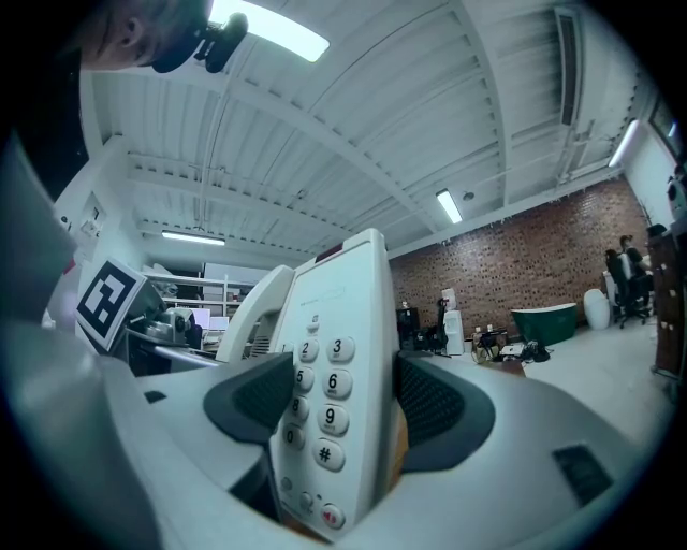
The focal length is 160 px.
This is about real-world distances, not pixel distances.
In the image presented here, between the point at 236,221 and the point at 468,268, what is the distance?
443.3 cm

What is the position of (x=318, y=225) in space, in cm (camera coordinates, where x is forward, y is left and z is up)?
(293.7, 49.2, 88.7)

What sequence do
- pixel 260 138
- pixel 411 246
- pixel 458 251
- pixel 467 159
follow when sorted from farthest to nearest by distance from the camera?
pixel 411 246
pixel 458 251
pixel 467 159
pixel 260 138

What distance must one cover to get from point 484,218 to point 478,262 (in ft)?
2.893

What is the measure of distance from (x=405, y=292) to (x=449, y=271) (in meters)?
1.112

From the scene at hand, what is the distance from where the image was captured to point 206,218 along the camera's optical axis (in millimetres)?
2255

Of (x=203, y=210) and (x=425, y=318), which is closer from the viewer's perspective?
(x=203, y=210)

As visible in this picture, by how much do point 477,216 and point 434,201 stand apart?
997 millimetres

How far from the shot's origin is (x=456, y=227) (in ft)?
9.532

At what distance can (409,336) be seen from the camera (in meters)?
3.140

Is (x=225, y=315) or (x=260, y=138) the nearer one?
(x=260, y=138)

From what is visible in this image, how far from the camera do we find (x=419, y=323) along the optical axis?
10.822 ft

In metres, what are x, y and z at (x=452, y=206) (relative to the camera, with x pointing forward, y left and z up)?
(2.099, -1.633, 0.998)

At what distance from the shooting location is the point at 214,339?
1.831 m

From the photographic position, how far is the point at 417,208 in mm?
2640

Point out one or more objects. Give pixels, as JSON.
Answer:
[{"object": "number keys", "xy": [334, 420]}]

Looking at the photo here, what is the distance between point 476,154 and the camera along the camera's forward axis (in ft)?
5.109

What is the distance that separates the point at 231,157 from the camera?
137.0 centimetres
